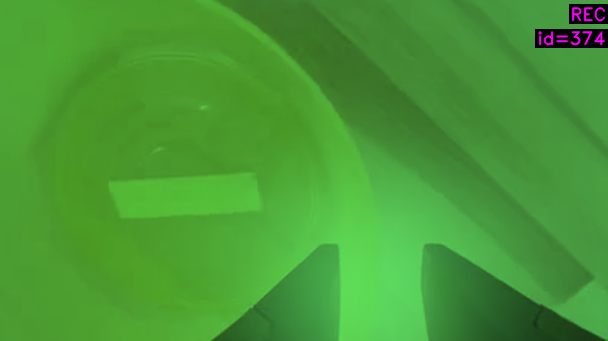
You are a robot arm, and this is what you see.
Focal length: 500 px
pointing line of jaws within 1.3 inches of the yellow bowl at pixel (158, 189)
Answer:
no
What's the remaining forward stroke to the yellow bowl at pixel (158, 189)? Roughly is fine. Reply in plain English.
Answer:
Depth-wise, along the approach, the yellow bowl at pixel (158, 189) lies in front of the fingers by 2 inches.
